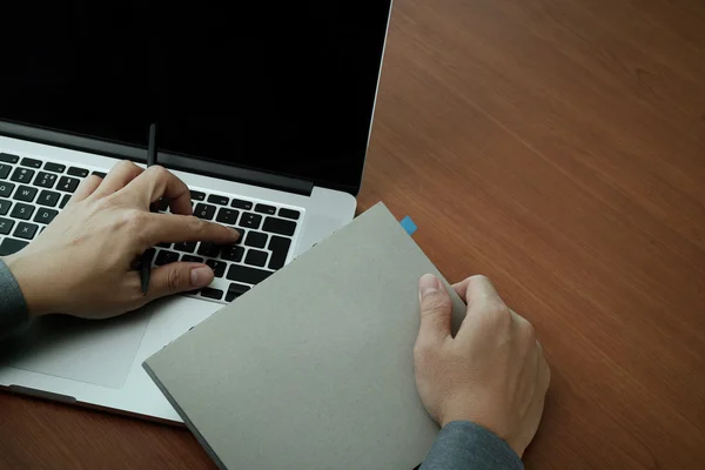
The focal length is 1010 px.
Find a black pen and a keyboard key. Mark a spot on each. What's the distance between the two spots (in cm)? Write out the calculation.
Black pen: at (145, 255), depth ≈ 82.3 cm
Keyboard key: at (247, 274), depth ≈ 84.1 cm
Offset across the image ≈ 8.3 cm
Depth offset = 84.1 - 82.3 = 1.8 cm
Distance = √(offset across the image² + depth offset²) = √(8.3² + 1.8²) = 8.5 cm
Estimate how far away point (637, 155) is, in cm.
97.1
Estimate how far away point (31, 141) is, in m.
0.906
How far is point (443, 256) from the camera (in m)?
0.892
